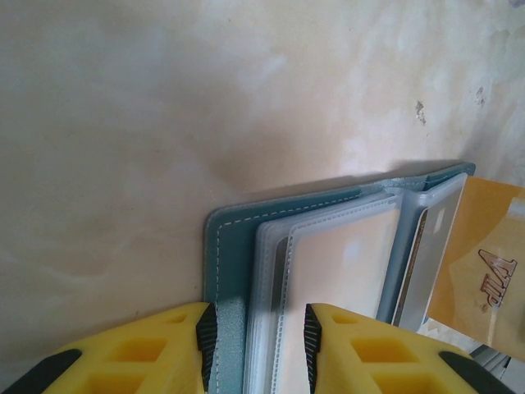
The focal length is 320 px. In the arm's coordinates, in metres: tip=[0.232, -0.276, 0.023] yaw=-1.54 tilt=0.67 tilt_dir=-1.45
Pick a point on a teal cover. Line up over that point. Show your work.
Teal cover: pixel (230, 229)
Going straight down, the gripper lands at: (259, 317)
Error right in the image ≈ -0.005 m
Error up in the image ≈ 0.027 m
Image right, in the arm's axes = (cos(yaw), sin(yaw)) = (cos(-1.54), sin(-1.54)) = (0.031, -1.000)
Image up, in the arm's axes = (-sin(yaw), cos(yaw)) = (1.000, 0.031)
Move = error right · image right + error up · image up = -0.005 · (0.031, -1.000) + 0.027 · (1.000, 0.031) = (0.027, 0.006) m
Goal = tip + move = (0.232, -0.276) + (0.027, 0.006) = (0.259, -0.270) m
Distance to move = √(0.027² + 0.006²) = 0.028 m
Lined up already (within 0.02 m)? 0.028 ≥ 0.02, so no
